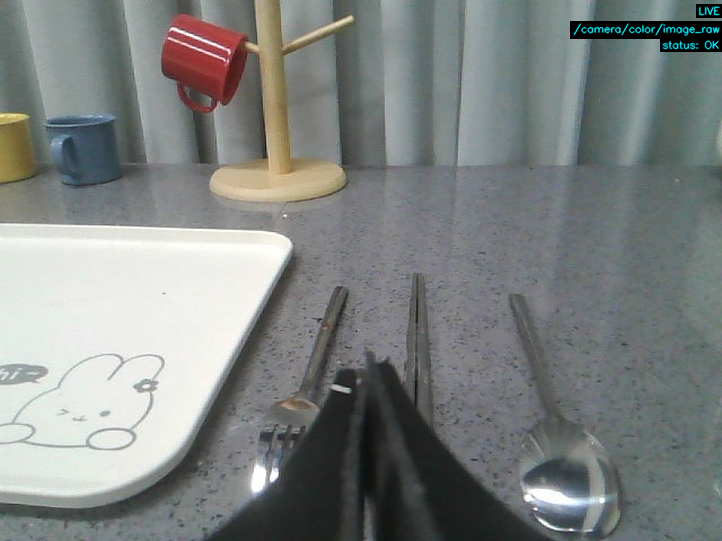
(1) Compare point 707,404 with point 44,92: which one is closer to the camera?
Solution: point 707,404
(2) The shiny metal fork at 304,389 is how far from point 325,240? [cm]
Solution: 20.6
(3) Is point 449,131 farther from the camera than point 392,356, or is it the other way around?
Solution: point 449,131
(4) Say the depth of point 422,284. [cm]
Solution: 38.0
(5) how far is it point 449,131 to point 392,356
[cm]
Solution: 44.7
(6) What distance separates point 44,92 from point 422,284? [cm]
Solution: 58.0
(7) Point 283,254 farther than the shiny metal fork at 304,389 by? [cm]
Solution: 15.0
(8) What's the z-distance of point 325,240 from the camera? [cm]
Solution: 46.4
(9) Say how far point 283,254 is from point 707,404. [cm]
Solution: 28.2
